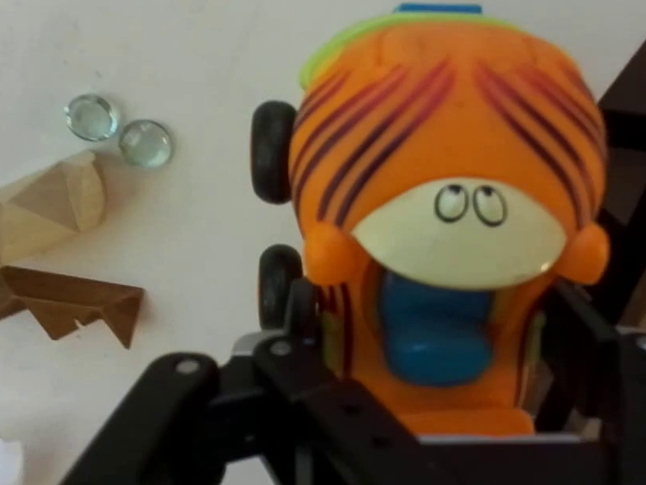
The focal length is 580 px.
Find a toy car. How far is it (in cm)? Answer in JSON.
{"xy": [433, 161], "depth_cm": 12.3}
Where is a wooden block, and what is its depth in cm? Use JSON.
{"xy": [46, 208], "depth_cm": 22.3}
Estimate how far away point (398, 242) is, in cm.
12.4
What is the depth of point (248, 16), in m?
0.217
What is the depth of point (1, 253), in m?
0.225
